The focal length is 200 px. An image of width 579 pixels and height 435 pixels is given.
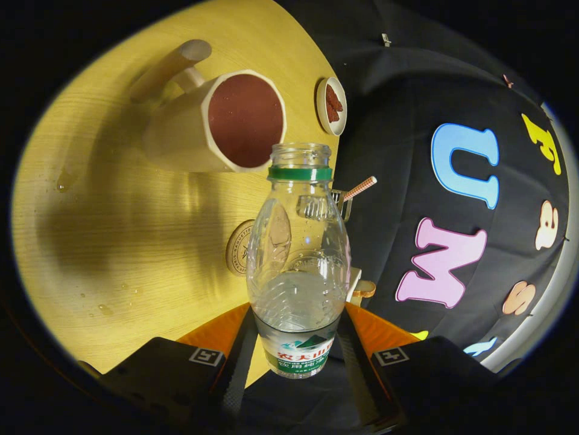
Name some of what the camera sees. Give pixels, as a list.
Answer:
- table (108,241)

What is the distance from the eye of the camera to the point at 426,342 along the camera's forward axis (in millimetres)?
56

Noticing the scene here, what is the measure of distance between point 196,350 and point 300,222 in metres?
0.09

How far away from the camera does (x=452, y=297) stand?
0.49 meters

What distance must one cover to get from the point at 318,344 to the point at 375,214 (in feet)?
1.98

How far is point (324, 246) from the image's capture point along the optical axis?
0.309ft

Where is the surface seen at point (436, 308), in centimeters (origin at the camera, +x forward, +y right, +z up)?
(51.8, 55.9, -39.3)

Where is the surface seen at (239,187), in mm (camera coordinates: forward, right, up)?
(268, -71, 48)

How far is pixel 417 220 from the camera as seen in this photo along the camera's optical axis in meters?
0.56

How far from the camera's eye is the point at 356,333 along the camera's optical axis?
8.7 cm

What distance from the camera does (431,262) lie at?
53.5 centimetres

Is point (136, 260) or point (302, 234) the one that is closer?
point (302, 234)

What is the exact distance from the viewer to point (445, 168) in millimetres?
495

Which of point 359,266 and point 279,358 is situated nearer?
point 279,358

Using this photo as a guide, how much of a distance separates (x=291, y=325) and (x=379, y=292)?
2.221ft

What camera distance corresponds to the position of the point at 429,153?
51.9 centimetres

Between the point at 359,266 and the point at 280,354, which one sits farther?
the point at 359,266

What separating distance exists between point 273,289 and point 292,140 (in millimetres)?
389
